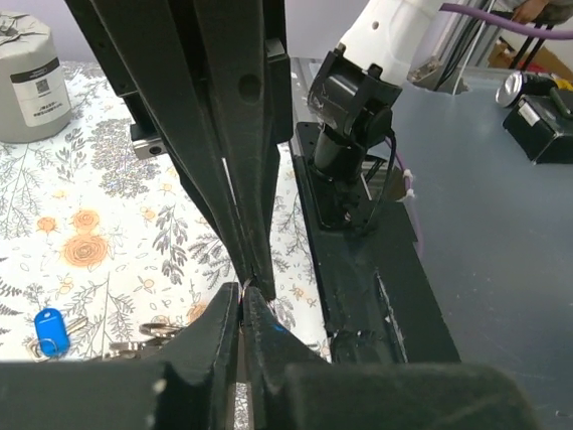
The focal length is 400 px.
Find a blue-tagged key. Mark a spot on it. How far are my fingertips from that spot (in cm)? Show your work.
Where the fingertips would meet: pixel (240, 293), depth: about 14.9 cm
Blue-tagged key: pixel (49, 324), depth: about 34.1 cm
Ahead = object depth - fingertip depth = 34.1 - 14.9 = 19.2 cm
Right of the fingertips: about -16.8 cm
Down from the fingertips: about 5.1 cm
Total distance = sqrt(ahead^2 + right^2 + down^2) = sqrt(19.2^2 + (-16.8)^2 + 5.1^2) = 26.0 cm
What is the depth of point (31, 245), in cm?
39.5
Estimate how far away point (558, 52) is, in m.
2.26
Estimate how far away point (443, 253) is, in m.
0.45
